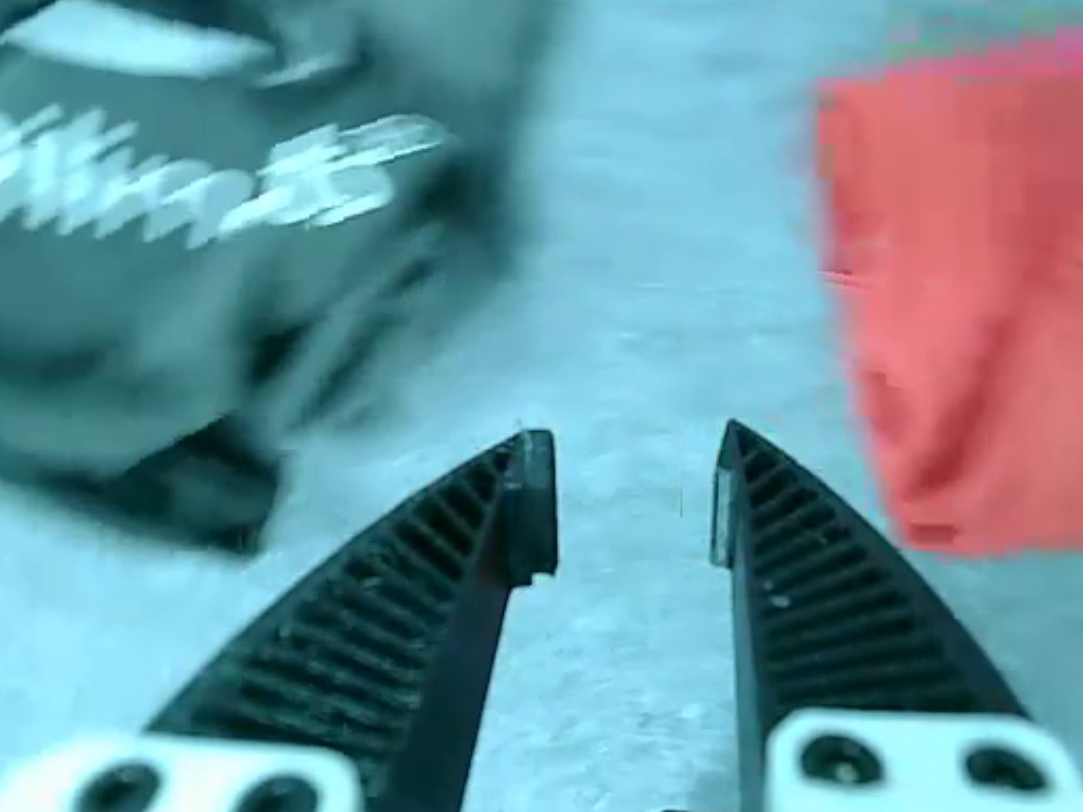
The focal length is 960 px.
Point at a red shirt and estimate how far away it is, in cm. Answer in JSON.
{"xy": [1060, 259], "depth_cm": 21.8}
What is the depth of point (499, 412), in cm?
25.5
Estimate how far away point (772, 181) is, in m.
0.236
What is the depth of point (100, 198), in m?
0.185
